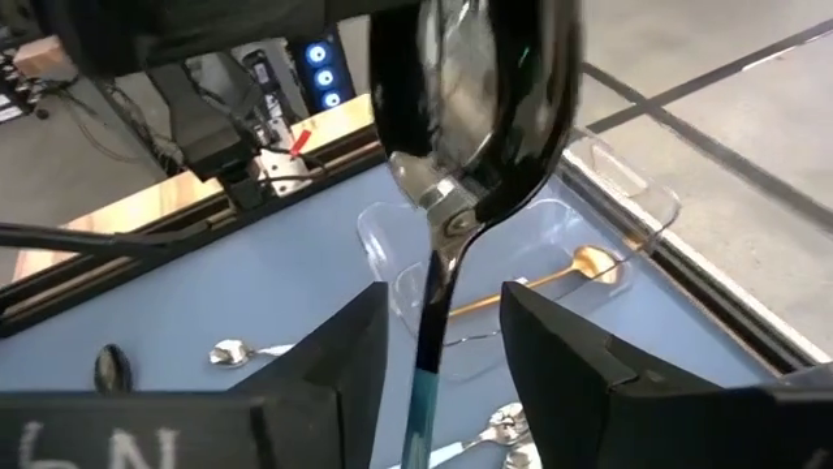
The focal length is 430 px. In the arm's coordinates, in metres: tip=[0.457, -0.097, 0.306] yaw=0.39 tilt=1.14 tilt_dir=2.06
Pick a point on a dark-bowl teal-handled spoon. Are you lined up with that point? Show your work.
Dark-bowl teal-handled spoon: pixel (475, 119)
Spot straight below the gripper: (454, 303)
Gap right in the image ~ 0.012 m
Gap up in the image ~ 0.013 m
Image right, in the arm's axes = (cos(yaw), sin(yaw)) = (cos(0.39), sin(0.39)) = (0.925, 0.380)
Image up, in the arm's axes = (-sin(yaw), cos(yaw)) = (-0.380, 0.925)
Move = gap right * image right + gap up * image up = 0.012 * (0.925, 0.380) + 0.013 * (-0.380, 0.925) = (0.006, 0.017) m
New position = tip + move = (0.457, -0.097) + (0.006, 0.017) = (0.463, -0.080) m
Length of the move = sqrt(0.006**2 + 0.017**2) = 0.018 m
Lined up (within 0.02 m)? 0.018 < 0.02, so yes
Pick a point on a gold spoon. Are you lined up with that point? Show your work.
Gold spoon: pixel (596, 265)
Spot straight below the gripper: (454, 303)
Gap right in the image ~ 0.121 m
Gap up in the image ~ 0.214 m
Image right, in the arm's axes = (cos(yaw), sin(yaw)) = (cos(0.39), sin(0.39)) = (0.925, 0.380)
Image up, in the arm's axes = (-sin(yaw), cos(yaw)) = (-0.380, 0.925)
Move = gap right * image right + gap up * image up = 0.121 * (0.925, 0.380) + 0.214 * (-0.380, 0.925) = (0.031, 0.244) m
New position = tip + move = (0.457, -0.097) + (0.031, 0.244) = (0.488, 0.147) m
Length of the move = sqrt(0.031**2 + 0.244**2) = 0.246 m
Lined up (within 0.02 m)? 0.246 >= 0.02, so no
